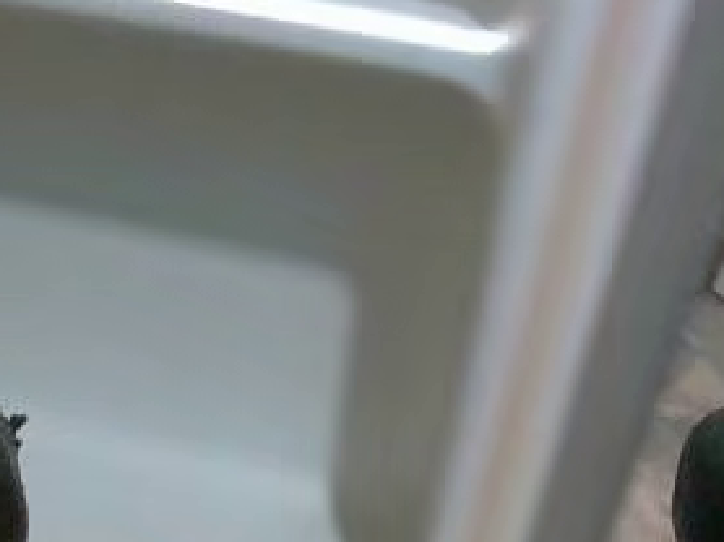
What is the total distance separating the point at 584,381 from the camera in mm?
367

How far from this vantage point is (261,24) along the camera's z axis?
328 millimetres

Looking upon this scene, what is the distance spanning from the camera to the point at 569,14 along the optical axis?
320 mm

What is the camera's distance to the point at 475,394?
0.371 meters

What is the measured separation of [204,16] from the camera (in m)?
0.328

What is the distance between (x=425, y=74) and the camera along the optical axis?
1.134 ft

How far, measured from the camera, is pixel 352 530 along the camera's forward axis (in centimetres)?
45.4

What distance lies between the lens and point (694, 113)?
0.337 metres

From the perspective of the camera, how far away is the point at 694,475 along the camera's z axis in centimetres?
10.3
